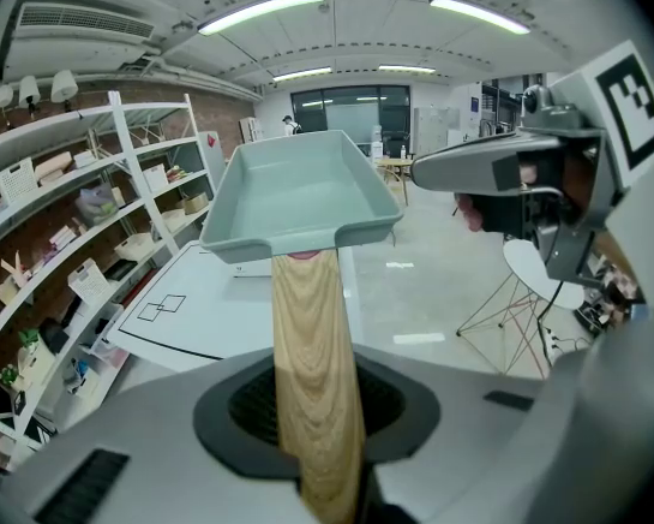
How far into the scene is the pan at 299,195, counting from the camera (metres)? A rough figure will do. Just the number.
0.17

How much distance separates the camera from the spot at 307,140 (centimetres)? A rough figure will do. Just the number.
19

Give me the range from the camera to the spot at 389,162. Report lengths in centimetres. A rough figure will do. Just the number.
258

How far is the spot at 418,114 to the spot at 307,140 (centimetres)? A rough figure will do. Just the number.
616

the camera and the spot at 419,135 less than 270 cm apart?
No

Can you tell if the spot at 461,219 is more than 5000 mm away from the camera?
No

